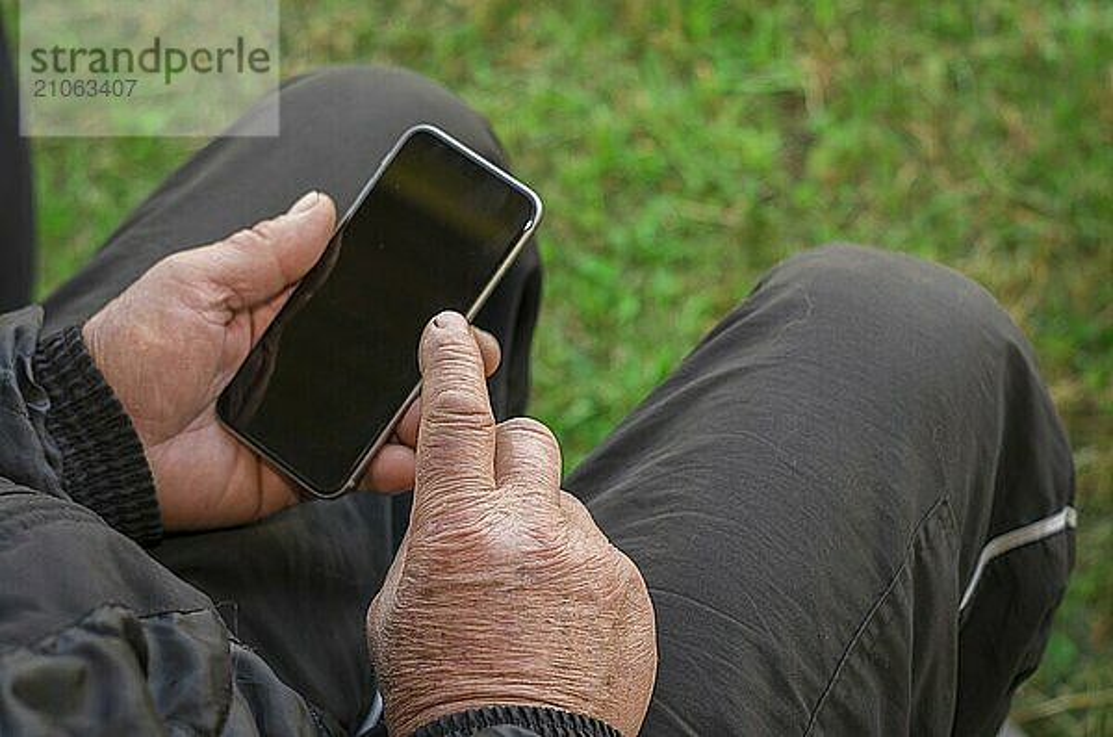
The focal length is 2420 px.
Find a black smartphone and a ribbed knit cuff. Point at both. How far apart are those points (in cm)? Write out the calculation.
Black smartphone: pixel (377, 310), depth ≈ 91.3 cm
Ribbed knit cuff: pixel (95, 439), depth ≈ 86.4 cm
Gap across the image ≈ 10.8 cm
Depth gap = 91.3 - 86.4 = 4.9 cm
Straight-line distance = √(gap across the image² + depth gap²) = √(10.8² + 4.9²) = 11.9 cm
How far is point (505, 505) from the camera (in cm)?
78.2
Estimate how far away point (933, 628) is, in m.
0.86
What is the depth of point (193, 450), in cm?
91.0
